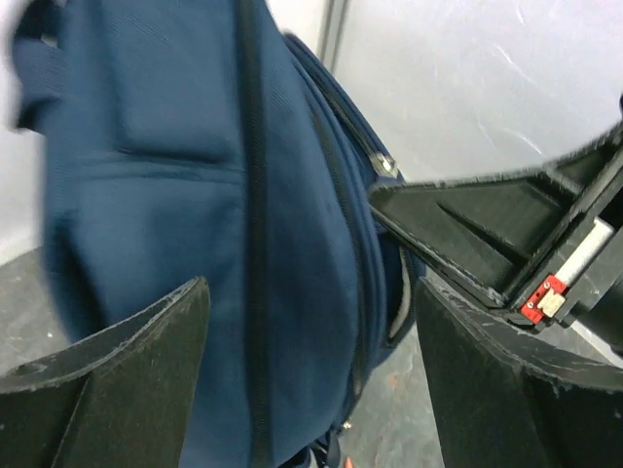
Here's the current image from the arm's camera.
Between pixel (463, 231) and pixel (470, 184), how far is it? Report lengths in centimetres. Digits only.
2.2
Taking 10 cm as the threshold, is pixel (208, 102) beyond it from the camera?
Yes.
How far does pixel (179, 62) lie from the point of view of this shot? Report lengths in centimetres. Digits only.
17.2
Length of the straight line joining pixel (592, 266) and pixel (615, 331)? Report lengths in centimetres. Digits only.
3.9
